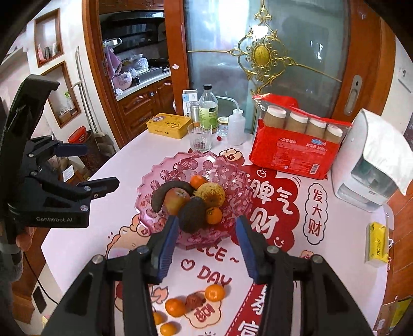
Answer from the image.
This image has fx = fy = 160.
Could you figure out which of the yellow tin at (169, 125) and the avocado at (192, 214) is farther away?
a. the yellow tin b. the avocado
a
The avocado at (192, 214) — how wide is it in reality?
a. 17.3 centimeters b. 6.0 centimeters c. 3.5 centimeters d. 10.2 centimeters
b
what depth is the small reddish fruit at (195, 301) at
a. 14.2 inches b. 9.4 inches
b
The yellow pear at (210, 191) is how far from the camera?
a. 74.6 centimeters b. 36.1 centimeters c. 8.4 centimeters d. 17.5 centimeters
b
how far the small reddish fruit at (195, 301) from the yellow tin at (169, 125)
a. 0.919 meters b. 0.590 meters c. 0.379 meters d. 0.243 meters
b
